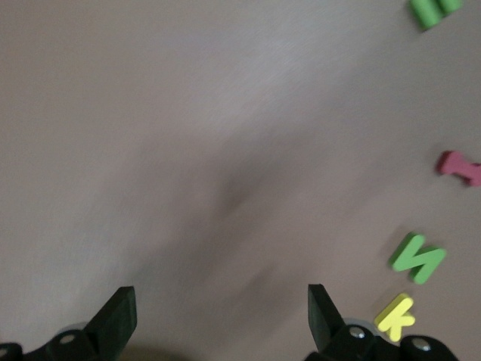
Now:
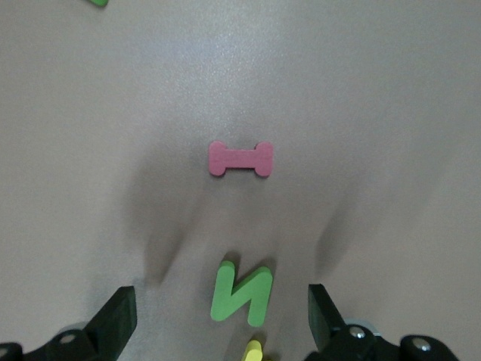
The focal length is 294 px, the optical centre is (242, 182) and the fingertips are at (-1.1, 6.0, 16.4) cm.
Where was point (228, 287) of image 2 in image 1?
[414, 250]
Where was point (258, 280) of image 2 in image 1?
[435, 253]
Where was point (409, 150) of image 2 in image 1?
out of view
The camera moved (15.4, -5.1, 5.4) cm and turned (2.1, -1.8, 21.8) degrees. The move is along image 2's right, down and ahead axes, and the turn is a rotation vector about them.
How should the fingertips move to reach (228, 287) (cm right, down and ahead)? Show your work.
Match in image 1: (414, 250)
Lens distortion: small
Without the rotation = (414, 250) rotated by (-2.1, 1.8, -21.8) degrees = (443, 190)
Shift in x = 443 − 228 = 215 px
Pixels from centre = 443 − 242 = 201 px
Depth = (focal length × move right − pixels from centre × move ahead) / shift = (294 × 15.4 − 201 × 5.4) / 215 = (4527.6 − 1085.4) / 215 = 3442.2 / 215 = 16.0 cm
Right of the camera = (x − centre x) × depth / focal length = (228 − 242) × 16.0 / 294 = -0.8 cm
Down from the camera = (y − centre y) × depth / focal length = (287 − 182) × 16.0 / 294 = 5.7 cm
Offset = (right, down, depth) − fingertips = (-0.8, 5.7, 16.0) − (-1.1, 6.0, 16.4) = (0.3, -0.3, -0.4) cm
Between the fingers? yes
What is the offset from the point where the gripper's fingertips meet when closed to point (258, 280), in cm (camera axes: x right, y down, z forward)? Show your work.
Match in image 1: (435, 253)
Lens distortion: small
Without the rotation = (435, 253) rotated by (-2.1, 1.8, -21.8) degrees = (464, 185)
Shift in x = 464 − 258 = 206 px
Pixels from centre = 464 − 242 = 222 px
Depth = (focal length × move right − pixels from centre × move ahead) / shift = (294 × 15.4 − 222 × 5.4) / 206 = (4527.6 − 1198.8) / 206 = 3328.8 / 206 = 16.2 cm
Right of the camera = (x − centre x) × depth / focal length = (258 − 242) × 16.2 / 294 = 0.9 cm
Down from the camera = (y − centre y) × depth / focal length = (280 − 182) × 16.2 / 294 = 5.4 cm
Offset = (right, down, depth) − fingertips = (0.9, 5.4, 16.2) − (-1.1, 6.0, 16.4) = (2.0, -0.6, -0.2) cm
Between the fingers? yes
